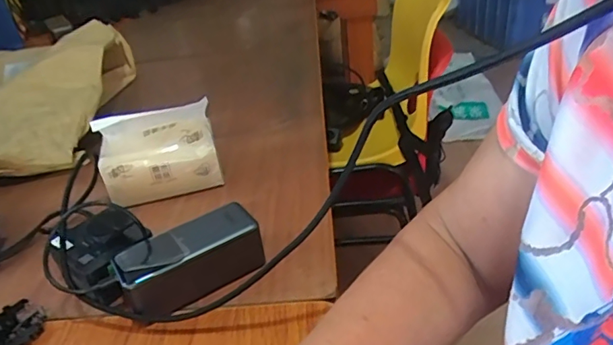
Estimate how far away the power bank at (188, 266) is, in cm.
45.6
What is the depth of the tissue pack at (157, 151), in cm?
58.1
